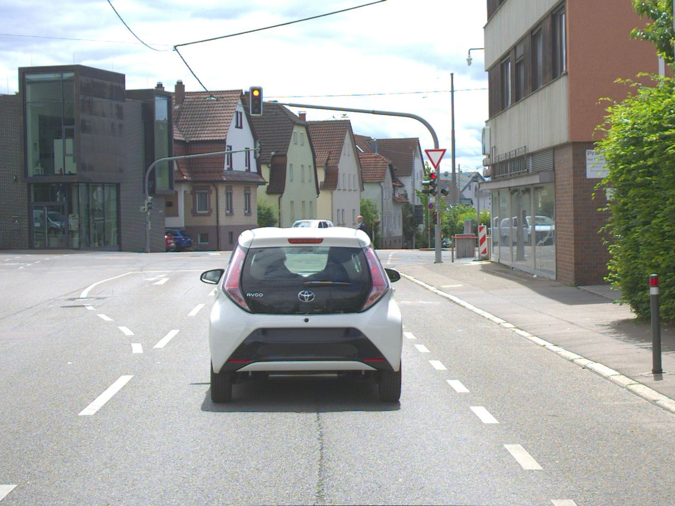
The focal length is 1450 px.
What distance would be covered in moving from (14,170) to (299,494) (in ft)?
239

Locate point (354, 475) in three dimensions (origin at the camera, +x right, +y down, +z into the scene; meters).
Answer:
(0.10, 1.33, 8.70)

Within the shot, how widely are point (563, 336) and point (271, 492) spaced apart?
1122 centimetres

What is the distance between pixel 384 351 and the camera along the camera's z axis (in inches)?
444

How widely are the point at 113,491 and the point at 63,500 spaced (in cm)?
31

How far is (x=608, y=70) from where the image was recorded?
97.7ft

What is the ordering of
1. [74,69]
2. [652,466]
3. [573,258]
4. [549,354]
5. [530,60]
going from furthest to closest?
[74,69] → [530,60] → [573,258] → [549,354] → [652,466]

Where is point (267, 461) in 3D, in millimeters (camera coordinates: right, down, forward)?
(-449, 1324, 9244)

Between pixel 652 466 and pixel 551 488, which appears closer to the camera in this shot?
pixel 551 488

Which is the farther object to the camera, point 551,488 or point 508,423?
point 508,423

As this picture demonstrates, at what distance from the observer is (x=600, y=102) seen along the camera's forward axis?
97.9ft

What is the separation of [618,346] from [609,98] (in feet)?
45.1

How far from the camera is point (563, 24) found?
107 ft

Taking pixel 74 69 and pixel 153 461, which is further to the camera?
pixel 74 69

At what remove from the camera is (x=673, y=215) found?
1787 centimetres

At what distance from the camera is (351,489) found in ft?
27.1

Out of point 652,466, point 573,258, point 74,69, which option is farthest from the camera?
point 74,69

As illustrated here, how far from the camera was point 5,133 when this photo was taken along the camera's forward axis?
258 ft

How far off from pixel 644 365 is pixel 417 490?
6.80 m

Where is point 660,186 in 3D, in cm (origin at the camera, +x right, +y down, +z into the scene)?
(415, -85, 1853)

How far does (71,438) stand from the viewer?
1024cm

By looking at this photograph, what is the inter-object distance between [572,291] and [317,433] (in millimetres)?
19346

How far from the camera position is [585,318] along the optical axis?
21806mm
